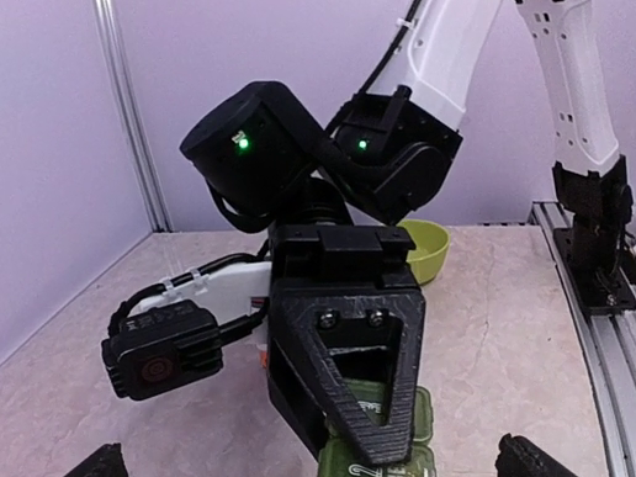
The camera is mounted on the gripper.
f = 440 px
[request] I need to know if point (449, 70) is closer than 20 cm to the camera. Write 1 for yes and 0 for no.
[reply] 0
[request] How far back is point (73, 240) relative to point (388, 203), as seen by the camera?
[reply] 41.1 cm
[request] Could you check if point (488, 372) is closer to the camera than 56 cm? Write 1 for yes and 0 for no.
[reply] 1
